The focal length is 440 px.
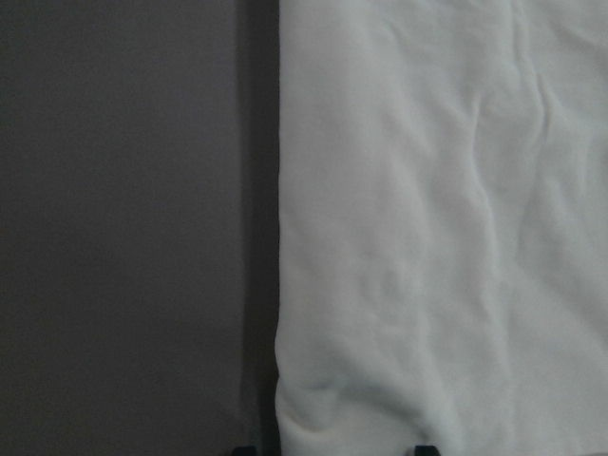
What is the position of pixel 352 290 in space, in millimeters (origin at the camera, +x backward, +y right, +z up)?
(-140, 15, -19)

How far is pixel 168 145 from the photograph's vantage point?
143 millimetres

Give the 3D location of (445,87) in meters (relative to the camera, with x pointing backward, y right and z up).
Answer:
(-0.157, 0.050, 0.051)

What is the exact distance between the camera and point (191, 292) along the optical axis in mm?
145

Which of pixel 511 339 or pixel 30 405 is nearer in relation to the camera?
pixel 30 405

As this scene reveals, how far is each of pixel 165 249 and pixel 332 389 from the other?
0.069 metres

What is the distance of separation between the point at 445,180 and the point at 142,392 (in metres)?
0.123

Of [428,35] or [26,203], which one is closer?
[26,203]

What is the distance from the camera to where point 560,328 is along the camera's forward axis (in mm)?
168

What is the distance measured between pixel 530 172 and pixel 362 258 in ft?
0.253

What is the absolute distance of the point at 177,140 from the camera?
0.144 metres

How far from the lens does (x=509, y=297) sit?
16.2 centimetres

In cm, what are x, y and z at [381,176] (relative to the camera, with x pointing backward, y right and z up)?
(-14.3, 2.5, 1.8)

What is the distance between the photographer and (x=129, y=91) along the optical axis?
0.463 ft

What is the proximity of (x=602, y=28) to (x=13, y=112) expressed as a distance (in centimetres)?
21.8

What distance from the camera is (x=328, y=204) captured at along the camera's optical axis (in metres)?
0.140

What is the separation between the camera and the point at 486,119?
0.525ft

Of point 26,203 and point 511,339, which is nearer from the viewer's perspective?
point 26,203

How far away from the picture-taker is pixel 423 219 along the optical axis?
0.149 meters

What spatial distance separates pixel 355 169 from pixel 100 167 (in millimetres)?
81

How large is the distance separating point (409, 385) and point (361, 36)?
0.116 m
